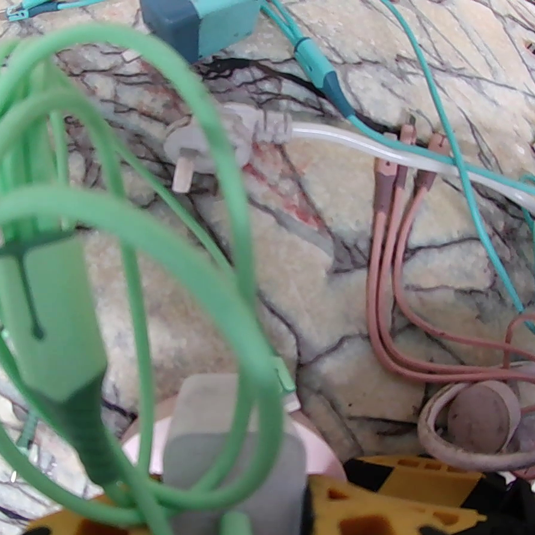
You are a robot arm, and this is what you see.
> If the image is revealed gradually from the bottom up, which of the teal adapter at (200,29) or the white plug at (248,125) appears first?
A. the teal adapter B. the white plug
B
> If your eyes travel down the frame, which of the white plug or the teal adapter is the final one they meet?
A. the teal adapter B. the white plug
B
